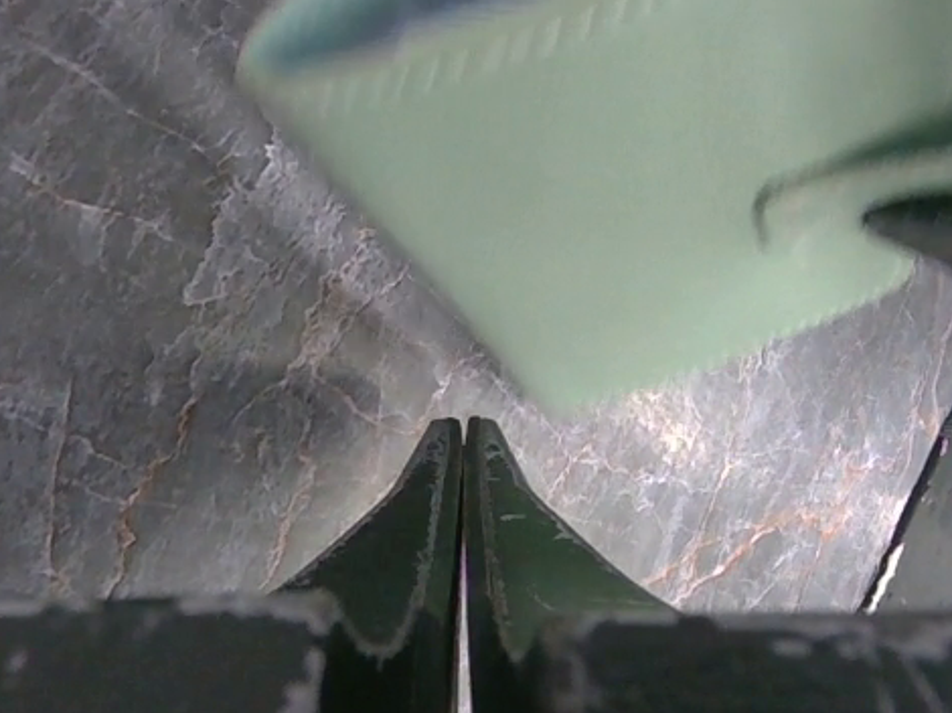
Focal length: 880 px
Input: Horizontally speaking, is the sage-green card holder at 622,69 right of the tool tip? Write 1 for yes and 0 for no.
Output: 1
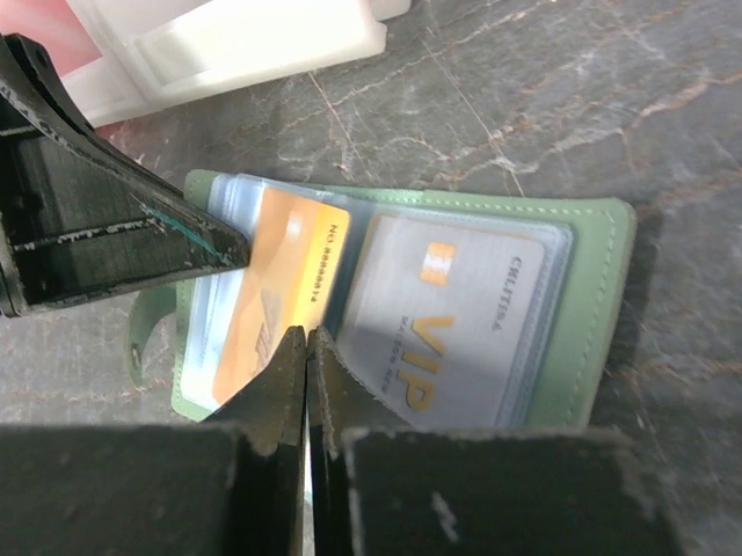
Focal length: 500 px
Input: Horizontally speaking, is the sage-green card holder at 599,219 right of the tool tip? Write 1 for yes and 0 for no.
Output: 1
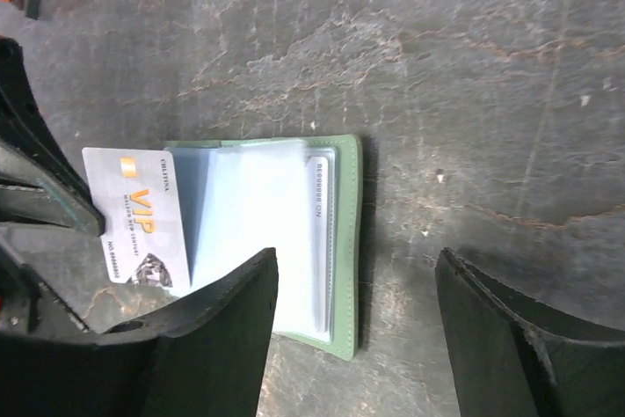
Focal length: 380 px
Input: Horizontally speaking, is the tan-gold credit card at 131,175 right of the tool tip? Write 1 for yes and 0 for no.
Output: 0
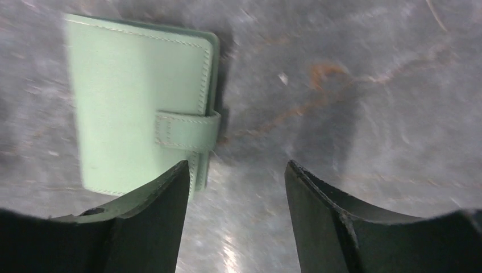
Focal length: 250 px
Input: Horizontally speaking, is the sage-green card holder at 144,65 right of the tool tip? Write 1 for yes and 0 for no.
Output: 0
